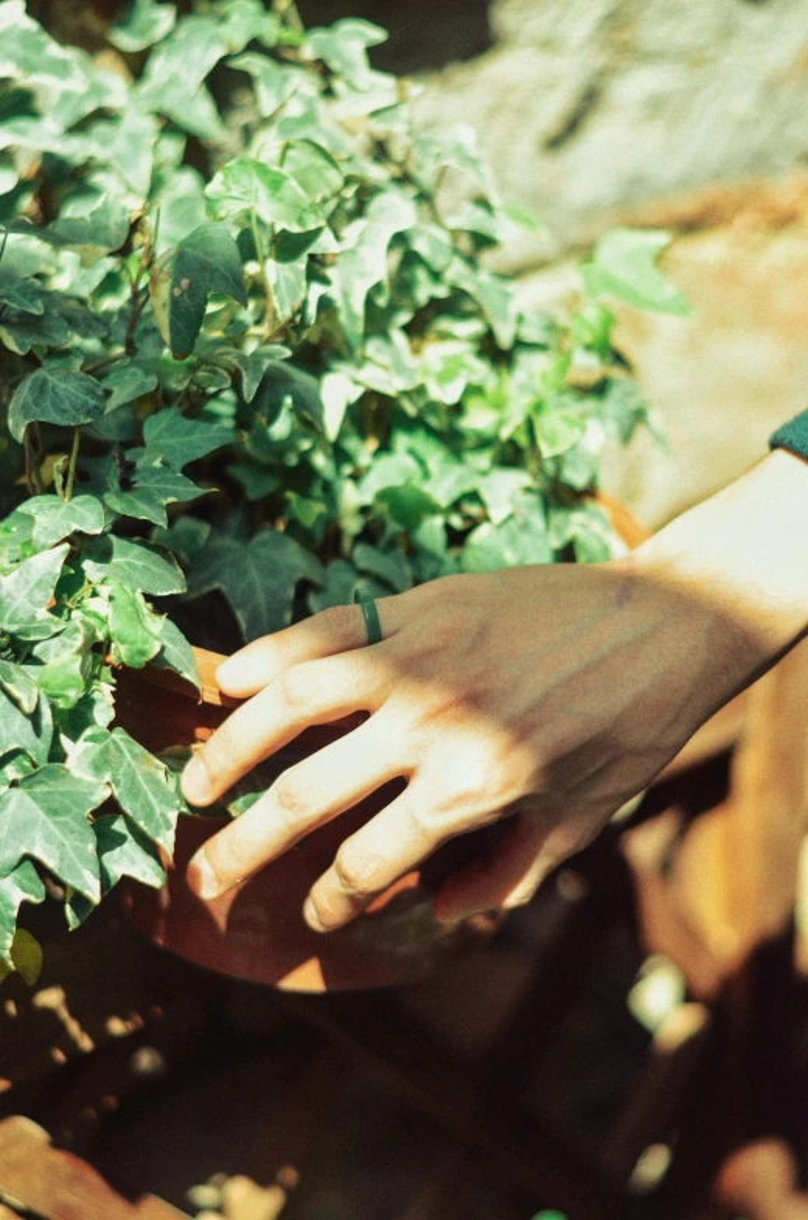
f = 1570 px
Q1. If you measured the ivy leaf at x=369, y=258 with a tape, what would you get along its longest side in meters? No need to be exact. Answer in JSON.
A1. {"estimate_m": 0.05}

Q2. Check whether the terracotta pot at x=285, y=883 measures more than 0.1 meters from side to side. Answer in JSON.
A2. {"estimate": true}

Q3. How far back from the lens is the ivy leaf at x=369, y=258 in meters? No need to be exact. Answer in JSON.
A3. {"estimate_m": 0.56}

